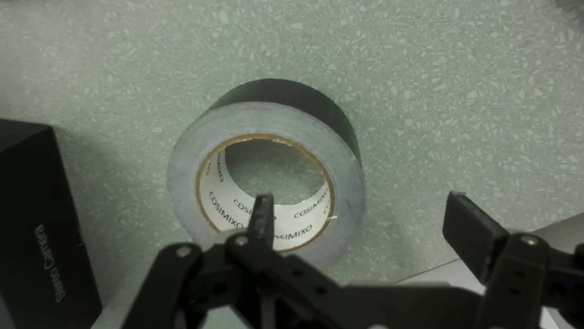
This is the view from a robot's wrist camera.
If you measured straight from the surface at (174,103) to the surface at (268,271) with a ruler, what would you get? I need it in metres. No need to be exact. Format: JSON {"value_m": 0.17}
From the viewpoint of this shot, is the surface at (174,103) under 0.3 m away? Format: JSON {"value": true}
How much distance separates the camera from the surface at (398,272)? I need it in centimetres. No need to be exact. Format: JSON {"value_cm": 27}
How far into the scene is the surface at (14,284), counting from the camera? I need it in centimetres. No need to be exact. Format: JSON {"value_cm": 23}
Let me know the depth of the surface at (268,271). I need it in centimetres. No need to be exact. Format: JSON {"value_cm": 9}
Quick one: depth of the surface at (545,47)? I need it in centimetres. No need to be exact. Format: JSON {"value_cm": 19}
